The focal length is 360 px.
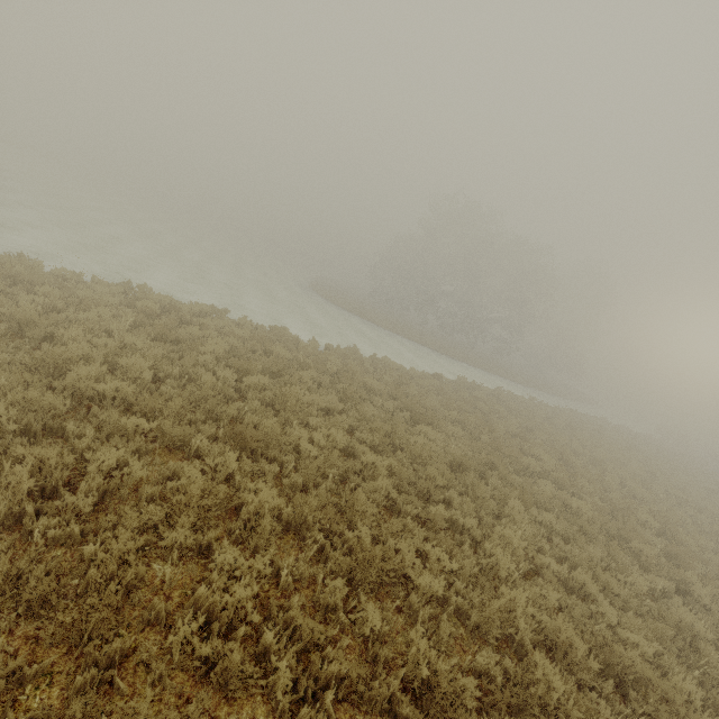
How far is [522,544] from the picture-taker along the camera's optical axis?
22.8ft

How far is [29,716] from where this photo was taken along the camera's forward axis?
2.66m

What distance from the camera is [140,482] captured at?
17.3ft

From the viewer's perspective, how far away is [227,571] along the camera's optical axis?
173 inches

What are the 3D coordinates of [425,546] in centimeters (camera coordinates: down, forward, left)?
(308, 592, -108)

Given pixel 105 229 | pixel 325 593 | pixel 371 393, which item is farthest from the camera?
pixel 105 229

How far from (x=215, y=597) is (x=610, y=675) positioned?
5.90m

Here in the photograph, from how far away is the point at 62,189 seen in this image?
32.1 m

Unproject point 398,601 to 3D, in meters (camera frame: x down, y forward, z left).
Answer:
(3.27, 4.86, -0.52)

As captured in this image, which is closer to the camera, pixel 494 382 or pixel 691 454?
pixel 494 382

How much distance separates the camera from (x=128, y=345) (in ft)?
27.4

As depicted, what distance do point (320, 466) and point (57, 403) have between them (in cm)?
437

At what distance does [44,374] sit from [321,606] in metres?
6.06

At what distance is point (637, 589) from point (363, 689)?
23.1 ft

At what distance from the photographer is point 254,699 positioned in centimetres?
344

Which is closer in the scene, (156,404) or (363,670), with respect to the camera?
(363,670)

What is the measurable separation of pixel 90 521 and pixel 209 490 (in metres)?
1.35

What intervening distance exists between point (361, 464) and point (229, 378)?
3.80 meters

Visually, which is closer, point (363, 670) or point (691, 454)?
point (363, 670)

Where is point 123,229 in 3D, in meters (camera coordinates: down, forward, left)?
(-9.42, 26.09, 17.16)

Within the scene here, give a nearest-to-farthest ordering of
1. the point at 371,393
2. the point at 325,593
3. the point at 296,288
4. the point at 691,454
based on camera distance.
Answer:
the point at 325,593 < the point at 371,393 < the point at 296,288 < the point at 691,454
